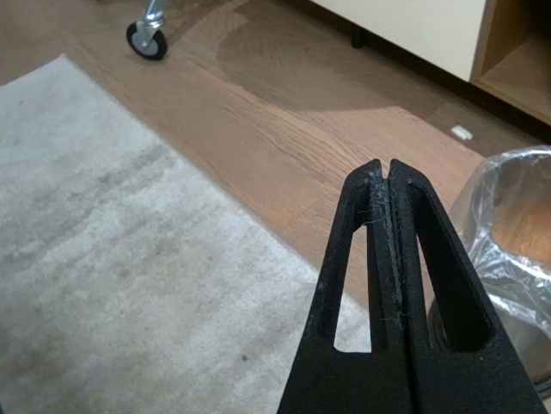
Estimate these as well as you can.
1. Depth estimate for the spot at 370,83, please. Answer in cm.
~130.7 cm
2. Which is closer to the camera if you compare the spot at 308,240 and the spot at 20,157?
the spot at 308,240
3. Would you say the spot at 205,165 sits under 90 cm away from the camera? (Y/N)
N
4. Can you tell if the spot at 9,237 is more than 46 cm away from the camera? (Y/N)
Y
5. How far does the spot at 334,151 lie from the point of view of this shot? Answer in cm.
~116.9 cm
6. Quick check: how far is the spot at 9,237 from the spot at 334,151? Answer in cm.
~64.8 cm
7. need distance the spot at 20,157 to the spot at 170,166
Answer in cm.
~33.0 cm
